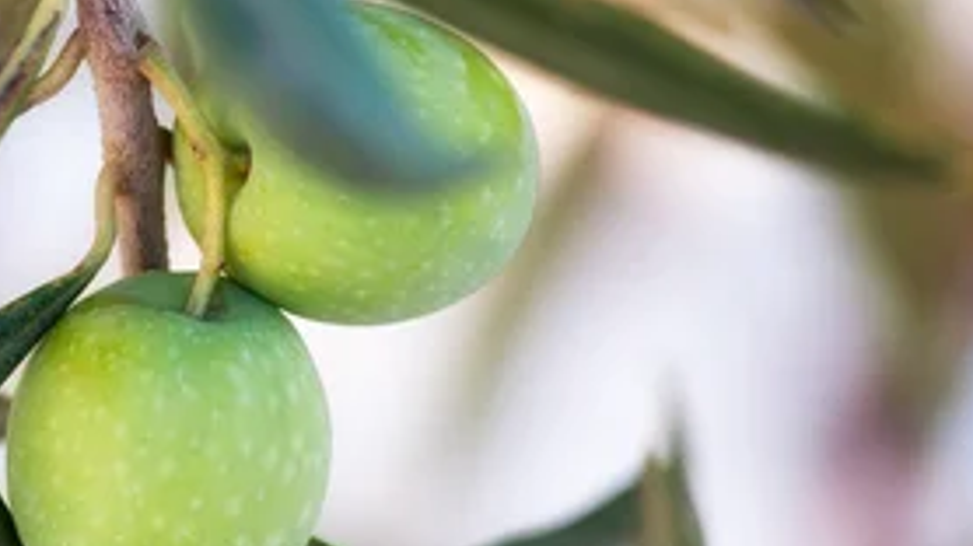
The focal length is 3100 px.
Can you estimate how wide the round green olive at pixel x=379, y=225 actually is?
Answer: 1.9 cm
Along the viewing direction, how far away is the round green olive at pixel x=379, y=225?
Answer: 19.0 cm
